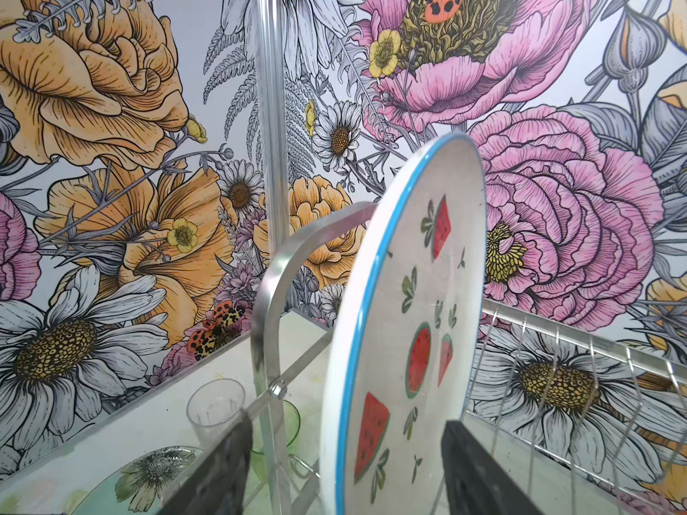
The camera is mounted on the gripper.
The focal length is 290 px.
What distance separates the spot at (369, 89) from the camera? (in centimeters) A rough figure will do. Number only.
52
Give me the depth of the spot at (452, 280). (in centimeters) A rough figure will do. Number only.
21
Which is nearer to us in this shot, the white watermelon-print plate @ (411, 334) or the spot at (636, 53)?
white watermelon-print plate @ (411, 334)
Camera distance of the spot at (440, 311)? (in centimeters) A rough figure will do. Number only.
19
